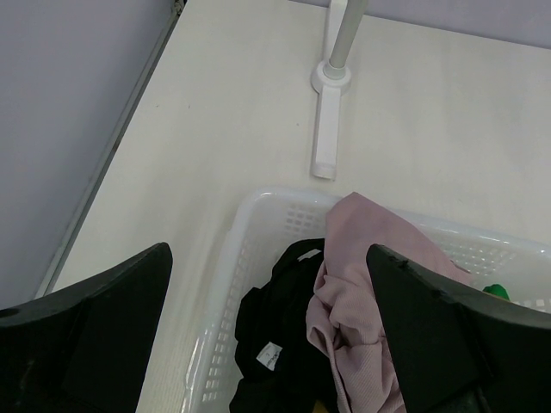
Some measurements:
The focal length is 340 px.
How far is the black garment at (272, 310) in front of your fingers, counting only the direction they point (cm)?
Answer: 5.3 centimeters
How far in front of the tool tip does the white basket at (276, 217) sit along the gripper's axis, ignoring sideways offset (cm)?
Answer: 15.6 centimeters
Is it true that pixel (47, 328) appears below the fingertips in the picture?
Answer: Yes
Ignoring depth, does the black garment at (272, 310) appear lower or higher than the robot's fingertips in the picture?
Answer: Lower
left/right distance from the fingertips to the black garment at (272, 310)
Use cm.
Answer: Left: 0.3 centimeters
